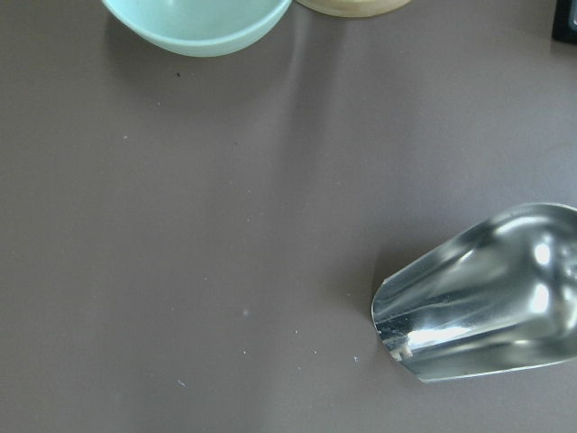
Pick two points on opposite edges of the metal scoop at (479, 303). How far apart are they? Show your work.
Physical size ≈ 9.3 cm
Opposite edges: (469, 229), (489, 373)
Size in pixels = √((489 − 469)² + (373 − 229)²) = 145 px
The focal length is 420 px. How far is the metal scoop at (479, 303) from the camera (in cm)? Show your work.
Distance = focal length × physical size ÷ size in pixels = 420 × 9.3 ÷ 145 = 26.9 cm
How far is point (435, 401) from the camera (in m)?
0.283
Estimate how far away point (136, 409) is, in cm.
28.2
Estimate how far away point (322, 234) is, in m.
0.291
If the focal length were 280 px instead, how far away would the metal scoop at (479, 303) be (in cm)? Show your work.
Distance = focal length × physical size ÷ size in pixels = 280 × 9.3 ÷ 145 = 18.0 cm
